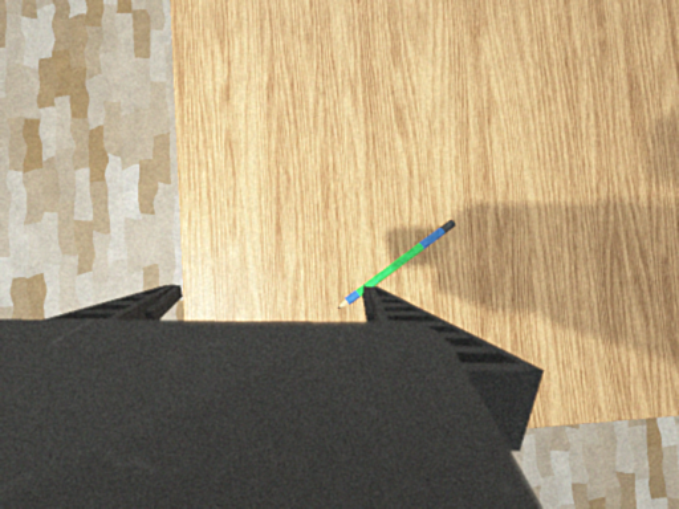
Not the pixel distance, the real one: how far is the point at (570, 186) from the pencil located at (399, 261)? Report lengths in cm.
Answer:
approx. 20.1 cm
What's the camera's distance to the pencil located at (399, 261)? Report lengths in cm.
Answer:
approx. 30.7 cm
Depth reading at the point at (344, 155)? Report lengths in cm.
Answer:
approx. 31.8 cm
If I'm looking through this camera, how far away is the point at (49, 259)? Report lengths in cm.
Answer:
approx. 103.9 cm
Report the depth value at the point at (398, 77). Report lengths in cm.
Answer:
approx. 32.4 cm
